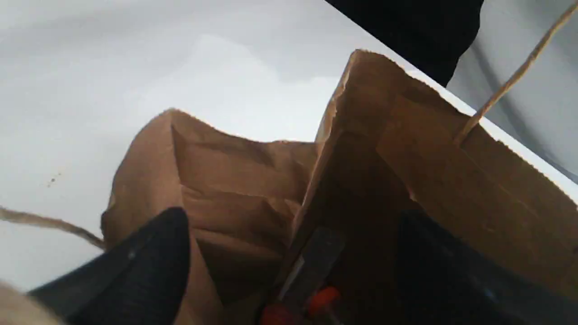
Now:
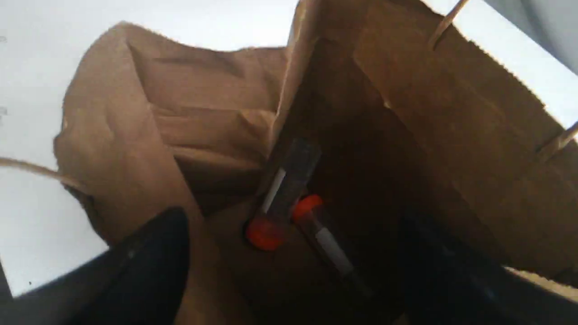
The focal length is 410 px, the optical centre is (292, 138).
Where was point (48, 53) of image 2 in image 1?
[8, 159]
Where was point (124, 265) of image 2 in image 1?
on the gripper
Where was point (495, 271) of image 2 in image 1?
on the gripper
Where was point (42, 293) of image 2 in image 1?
on the gripper
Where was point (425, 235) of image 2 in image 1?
on the gripper
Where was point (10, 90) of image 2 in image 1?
out of view
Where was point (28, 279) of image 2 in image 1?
out of view
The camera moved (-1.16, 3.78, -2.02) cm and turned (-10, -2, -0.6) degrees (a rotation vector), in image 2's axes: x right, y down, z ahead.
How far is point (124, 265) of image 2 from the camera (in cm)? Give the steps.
Same point in image 1: it moves with the camera, so can't triangulate
Depth ≈ 8.1 cm
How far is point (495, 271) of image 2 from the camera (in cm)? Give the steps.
Same point in image 1: it moves with the camera, so can't triangulate
Depth ≈ 8.2 cm
